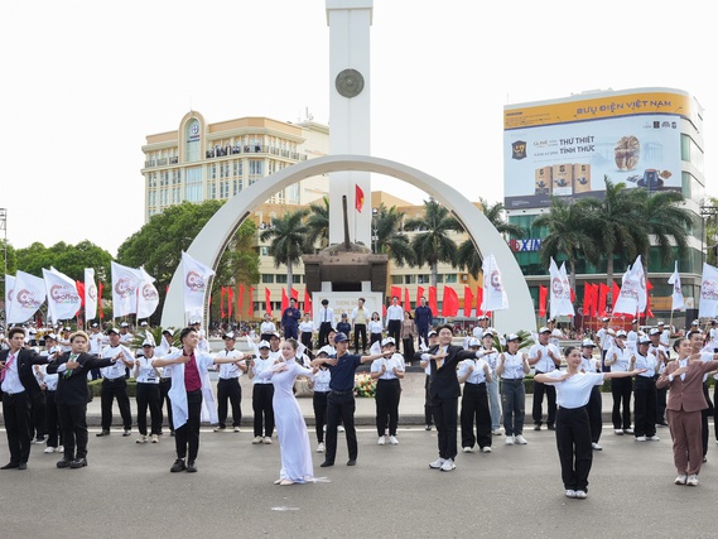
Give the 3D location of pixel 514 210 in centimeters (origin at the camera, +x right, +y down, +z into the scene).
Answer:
(1333, -509, 7193)

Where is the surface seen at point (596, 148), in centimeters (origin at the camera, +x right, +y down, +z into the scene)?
(1933, -987, 6821)

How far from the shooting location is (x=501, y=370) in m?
12.5

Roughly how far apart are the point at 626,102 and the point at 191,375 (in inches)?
2465

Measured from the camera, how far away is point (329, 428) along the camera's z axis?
1066 cm

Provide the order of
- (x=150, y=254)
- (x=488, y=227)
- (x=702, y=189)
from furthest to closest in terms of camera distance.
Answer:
1. (x=702, y=189)
2. (x=150, y=254)
3. (x=488, y=227)

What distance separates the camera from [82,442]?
10573 millimetres

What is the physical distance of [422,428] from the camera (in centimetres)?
1417

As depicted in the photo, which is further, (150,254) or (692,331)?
(150,254)

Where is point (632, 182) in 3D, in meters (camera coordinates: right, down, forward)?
(21.67, -6.89, 66.26)

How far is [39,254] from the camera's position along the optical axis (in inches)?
2946

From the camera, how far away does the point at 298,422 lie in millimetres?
9644

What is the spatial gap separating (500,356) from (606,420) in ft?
12.0

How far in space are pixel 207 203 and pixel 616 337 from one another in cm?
4940

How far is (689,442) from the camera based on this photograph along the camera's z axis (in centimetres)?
930

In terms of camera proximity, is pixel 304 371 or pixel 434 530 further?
pixel 304 371

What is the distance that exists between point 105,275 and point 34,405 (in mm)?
64083

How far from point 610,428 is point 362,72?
77.5 ft

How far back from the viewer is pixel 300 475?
31.1 ft

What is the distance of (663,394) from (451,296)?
17.7 m

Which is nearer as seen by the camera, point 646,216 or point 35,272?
point 646,216

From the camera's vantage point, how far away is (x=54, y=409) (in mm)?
11968

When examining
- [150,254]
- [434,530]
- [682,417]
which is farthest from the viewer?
[150,254]
